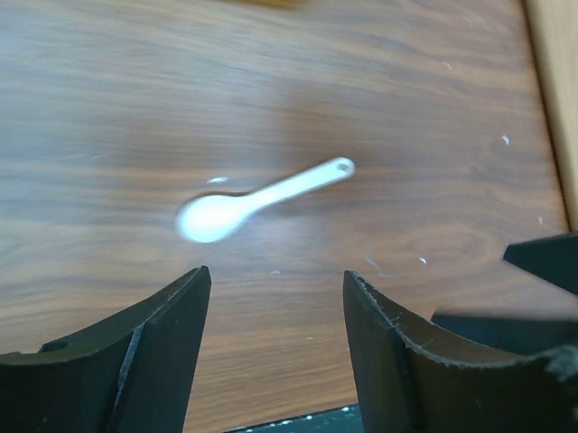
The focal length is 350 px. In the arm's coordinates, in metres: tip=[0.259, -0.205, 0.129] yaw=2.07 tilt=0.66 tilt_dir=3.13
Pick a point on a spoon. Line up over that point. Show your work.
Spoon: at (209, 218)
Going straight down, the gripper lands at: (223, 211)
Offset right in the picture ~ -0.010 m
Offset up in the picture ~ -0.004 m
Picture right, in the arm's axes = (cos(yaw), sin(yaw)) = (cos(2.07), sin(2.07)) = (-0.479, 0.878)
Picture up, in the arm's axes = (-sin(yaw), cos(yaw)) = (-0.878, -0.479)
Move = offset right * picture right + offset up * picture up = -0.010 * (-0.479, 0.878) + (-0.004) * (-0.878, -0.479) = (0.008, -0.007) m
New position = tip + move = (0.259, -0.205) + (0.008, -0.007) = (0.267, -0.212) m
Length of the move = sqrt(0.008**2 + (-0.007)**2) = 0.011 m
Already lined up (within 0.02 m)? 0.011 < 0.02, so yes
